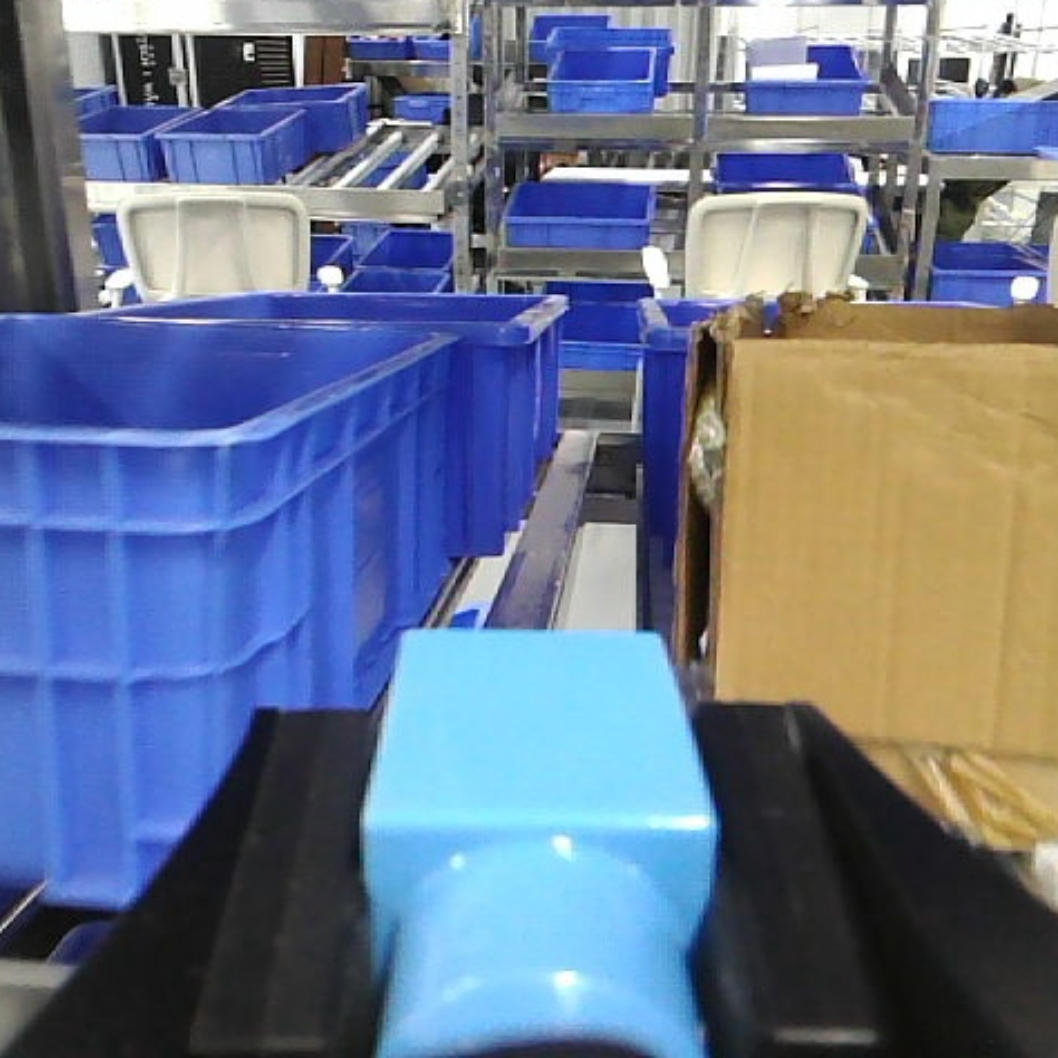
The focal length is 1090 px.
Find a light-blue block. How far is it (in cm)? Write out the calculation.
Pixel: (541, 824)
Edges: (364, 844), (715, 844)
Apparent span = 715 - 364 = 351 px
Actual span ≈ 2.7 cm
Depth = focal length × actual span / apparent span = 1090 × 2.7 / 351 = 8.4 cm
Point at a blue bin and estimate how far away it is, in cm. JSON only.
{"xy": [110, 539], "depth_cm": 32.8}
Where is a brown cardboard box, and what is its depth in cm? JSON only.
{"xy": [972, 543], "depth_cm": 39.4}
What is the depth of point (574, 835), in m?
0.086
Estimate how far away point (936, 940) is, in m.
0.072
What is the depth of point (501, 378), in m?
0.739
